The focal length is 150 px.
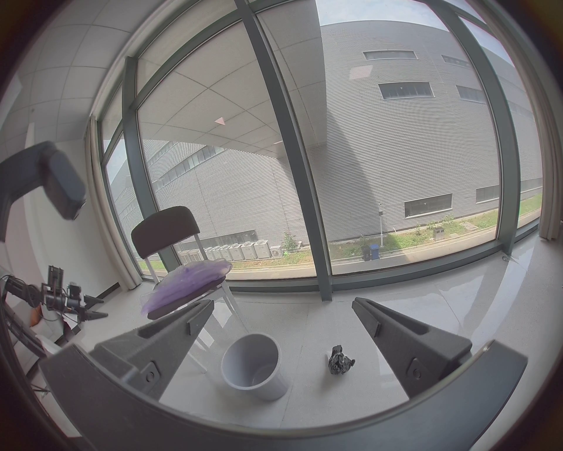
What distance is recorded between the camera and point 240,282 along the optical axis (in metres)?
1.197

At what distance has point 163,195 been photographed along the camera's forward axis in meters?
1.174

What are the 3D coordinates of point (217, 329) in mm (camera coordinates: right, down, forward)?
(-411, 662, 820)

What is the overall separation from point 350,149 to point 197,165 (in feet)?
3.259

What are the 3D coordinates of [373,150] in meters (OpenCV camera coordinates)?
(0.456, -0.376, 0.635)

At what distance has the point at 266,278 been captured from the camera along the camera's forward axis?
1117 millimetres

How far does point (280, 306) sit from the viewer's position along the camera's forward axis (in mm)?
909

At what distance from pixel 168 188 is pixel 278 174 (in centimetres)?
102.2

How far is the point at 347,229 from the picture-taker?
818 millimetres

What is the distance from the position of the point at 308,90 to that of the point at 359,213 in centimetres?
69.7

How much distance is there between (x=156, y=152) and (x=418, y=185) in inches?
76.96

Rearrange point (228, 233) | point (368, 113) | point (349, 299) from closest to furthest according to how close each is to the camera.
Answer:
point (368, 113), point (349, 299), point (228, 233)

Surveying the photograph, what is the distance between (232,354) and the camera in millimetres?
462

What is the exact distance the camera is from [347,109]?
1.964 feet

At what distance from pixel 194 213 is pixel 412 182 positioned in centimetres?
146.9

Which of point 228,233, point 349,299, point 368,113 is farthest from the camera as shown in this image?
point 228,233

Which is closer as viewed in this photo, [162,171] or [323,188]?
[323,188]

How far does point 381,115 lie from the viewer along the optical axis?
1.825 feet

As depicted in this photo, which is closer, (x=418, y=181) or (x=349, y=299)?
(x=418, y=181)

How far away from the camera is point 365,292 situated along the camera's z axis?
0.791 metres

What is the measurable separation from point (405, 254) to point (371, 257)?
0.704ft

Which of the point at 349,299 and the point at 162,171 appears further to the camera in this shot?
the point at 162,171

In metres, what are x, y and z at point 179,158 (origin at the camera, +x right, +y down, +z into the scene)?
(-0.794, -0.526, 0.992)
